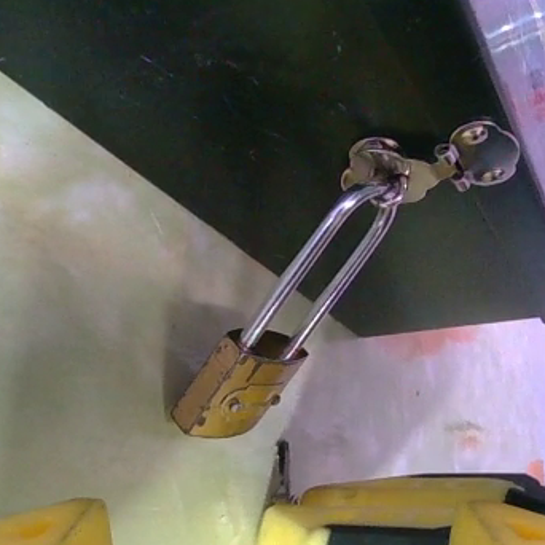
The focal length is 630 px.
How far ahead of your fingertips is the padlock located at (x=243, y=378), counting only the way the gripper faces? In mm, please.
48 millimetres.
How far do I need to slide sideways to line up with the padlock? In mm, please.
Left by 9 millimetres.
